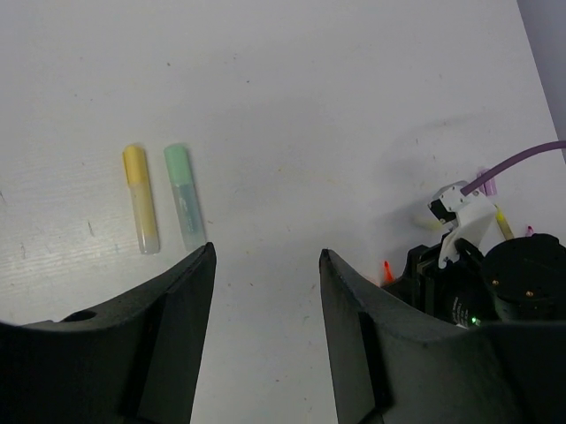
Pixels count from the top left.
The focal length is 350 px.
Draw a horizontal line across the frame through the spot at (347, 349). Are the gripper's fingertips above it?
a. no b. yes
b
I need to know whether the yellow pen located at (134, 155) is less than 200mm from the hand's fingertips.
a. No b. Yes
a
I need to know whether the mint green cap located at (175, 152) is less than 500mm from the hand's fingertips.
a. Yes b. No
a
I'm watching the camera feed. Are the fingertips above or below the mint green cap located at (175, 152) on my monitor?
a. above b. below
b
